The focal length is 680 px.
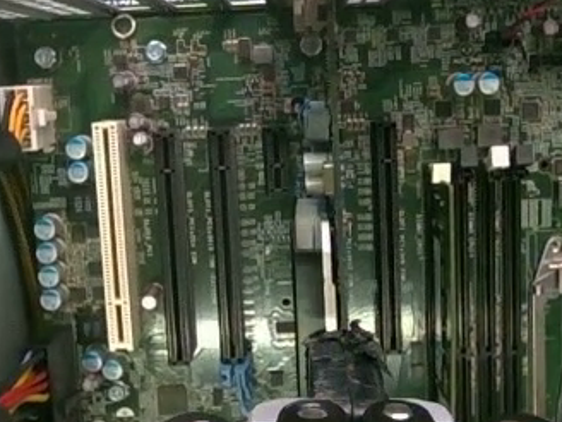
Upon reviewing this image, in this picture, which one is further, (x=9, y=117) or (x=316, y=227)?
(x=9, y=117)

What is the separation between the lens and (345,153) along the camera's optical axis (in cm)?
25.6

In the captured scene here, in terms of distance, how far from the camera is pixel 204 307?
0.268 metres

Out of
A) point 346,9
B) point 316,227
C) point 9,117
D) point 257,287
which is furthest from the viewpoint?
point 257,287

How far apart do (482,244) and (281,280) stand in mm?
79

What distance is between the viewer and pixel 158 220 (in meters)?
0.261

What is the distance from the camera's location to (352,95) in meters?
0.253

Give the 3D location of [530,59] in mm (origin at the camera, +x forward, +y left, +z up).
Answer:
(243, -93, 56)

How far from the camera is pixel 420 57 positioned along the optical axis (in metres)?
0.249

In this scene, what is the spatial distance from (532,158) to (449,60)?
48 mm

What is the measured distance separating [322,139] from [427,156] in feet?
0.250

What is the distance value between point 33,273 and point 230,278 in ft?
0.251

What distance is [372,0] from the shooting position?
0.229 m

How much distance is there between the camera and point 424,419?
11.1 cm

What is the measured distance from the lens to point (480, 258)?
0.856 feet

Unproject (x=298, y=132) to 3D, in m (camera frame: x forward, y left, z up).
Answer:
(0.255, -0.007, 0.030)

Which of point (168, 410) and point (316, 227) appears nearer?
point (316, 227)

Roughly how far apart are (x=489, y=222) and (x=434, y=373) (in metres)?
0.064

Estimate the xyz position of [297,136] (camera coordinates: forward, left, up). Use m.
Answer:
(0.256, -0.006, 0.029)

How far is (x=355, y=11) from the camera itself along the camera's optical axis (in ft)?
0.810

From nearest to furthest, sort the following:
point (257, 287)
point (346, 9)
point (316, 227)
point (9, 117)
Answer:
point (316, 227) < point (9, 117) < point (346, 9) < point (257, 287)

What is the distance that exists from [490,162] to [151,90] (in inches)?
5.05

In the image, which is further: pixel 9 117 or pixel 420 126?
pixel 420 126
